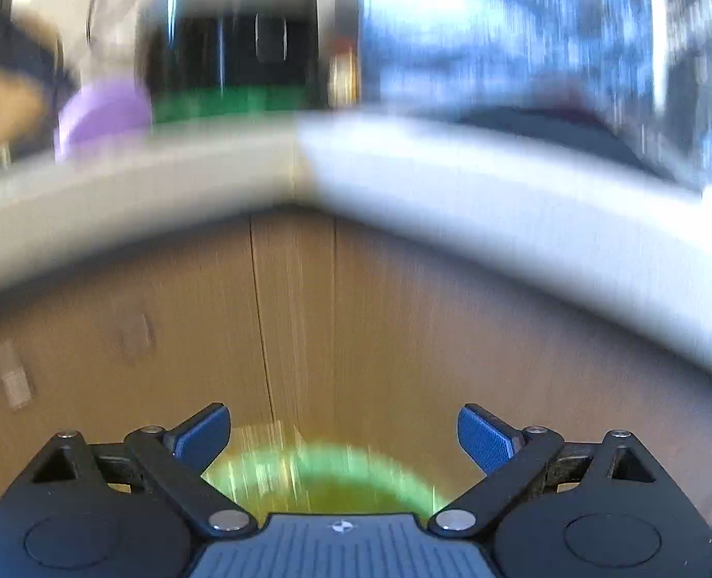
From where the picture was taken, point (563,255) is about 15 centimetres away.
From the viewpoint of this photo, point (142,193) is 22 centimetres away.
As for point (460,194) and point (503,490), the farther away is point (460,194).
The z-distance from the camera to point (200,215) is 26 centimetres.
